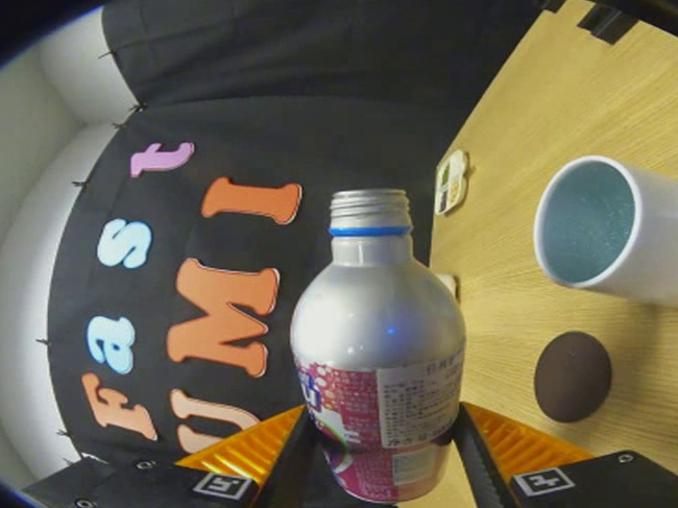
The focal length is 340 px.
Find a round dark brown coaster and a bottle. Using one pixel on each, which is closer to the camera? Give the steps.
Round dark brown coaster: at (571, 382), depth ≈ 17.2 cm
Bottle: at (377, 321), depth ≈ 9.8 cm
Compare the depths: 9.8 < 17.2
Answer: bottle
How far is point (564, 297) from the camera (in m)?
0.194
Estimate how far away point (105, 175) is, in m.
0.677
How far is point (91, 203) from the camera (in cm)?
67.3
